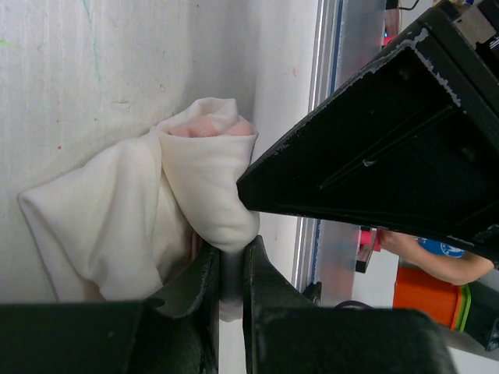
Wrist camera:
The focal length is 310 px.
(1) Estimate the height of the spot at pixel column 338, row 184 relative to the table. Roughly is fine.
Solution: Its height is 6 centimeters.
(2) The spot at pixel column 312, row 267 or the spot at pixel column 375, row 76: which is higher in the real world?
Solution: The spot at pixel column 375, row 76 is higher.
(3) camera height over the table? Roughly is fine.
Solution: The camera is at 8 centimeters.
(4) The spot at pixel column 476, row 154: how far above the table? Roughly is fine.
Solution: It's 10 centimeters up.
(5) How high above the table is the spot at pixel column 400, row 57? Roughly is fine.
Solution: Its height is 8 centimeters.
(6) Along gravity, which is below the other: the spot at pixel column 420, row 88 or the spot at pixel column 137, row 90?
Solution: The spot at pixel column 137, row 90 is lower.
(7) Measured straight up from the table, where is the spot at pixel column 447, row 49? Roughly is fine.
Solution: Its height is 9 centimeters.
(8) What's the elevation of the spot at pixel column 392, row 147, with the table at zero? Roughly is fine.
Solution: Its height is 8 centimeters.
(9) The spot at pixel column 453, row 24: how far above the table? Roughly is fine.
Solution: It's 9 centimeters up.
